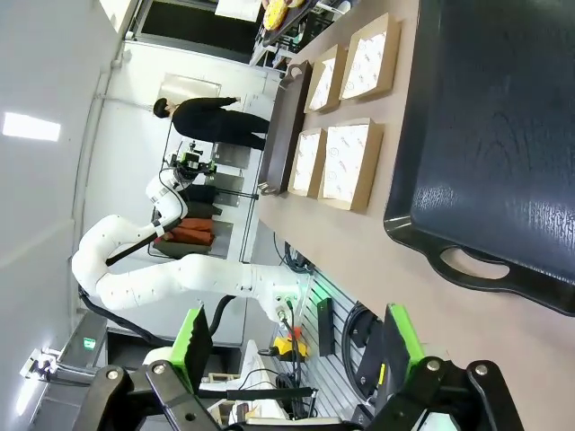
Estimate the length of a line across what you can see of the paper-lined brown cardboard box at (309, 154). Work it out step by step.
True size ≈ 14.5 cm
Opposite edges: (302, 194), (315, 129)
Apparent size = √((315 − 302)² + (194 − 129)²) = 66 px
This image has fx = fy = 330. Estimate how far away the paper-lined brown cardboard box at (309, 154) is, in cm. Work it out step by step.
Depth = focal length × true size / apparent size = 330 × 14.5 / 66 = 72.5 cm
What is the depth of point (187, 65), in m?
3.995
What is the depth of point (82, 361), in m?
3.104
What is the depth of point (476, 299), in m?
0.275
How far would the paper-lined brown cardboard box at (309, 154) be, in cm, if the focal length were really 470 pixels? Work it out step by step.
Depth = focal length × true size / apparent size = 470 × 14.5 / 66 = 103.3 cm
